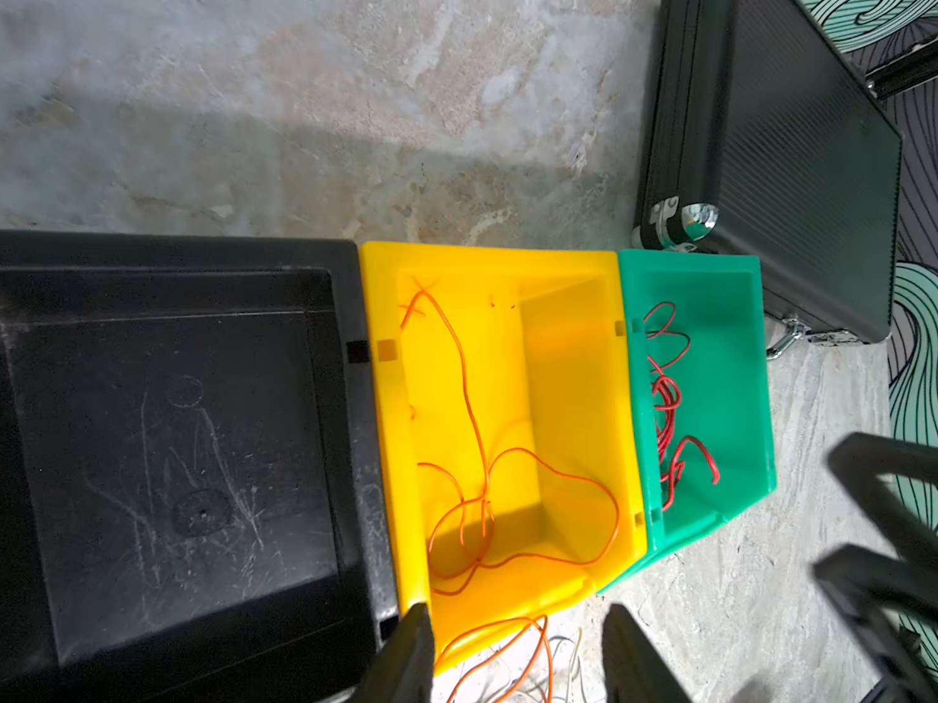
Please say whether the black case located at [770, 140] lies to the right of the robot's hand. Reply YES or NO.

YES

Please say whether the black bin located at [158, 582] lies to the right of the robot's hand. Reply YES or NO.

NO

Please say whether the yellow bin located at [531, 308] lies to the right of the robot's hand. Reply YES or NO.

YES

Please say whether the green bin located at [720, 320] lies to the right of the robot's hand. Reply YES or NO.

YES

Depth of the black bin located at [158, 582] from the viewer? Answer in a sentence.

I'd say 172 mm.

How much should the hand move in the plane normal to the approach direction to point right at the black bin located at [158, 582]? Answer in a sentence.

Move 144 mm left and 58 mm down.

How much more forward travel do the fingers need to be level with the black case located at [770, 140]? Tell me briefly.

About 272 mm.

